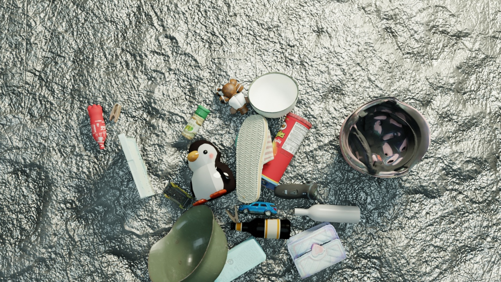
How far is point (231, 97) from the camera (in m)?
1.091
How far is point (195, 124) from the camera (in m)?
1.109
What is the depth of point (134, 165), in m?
1.057
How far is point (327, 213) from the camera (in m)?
1.084
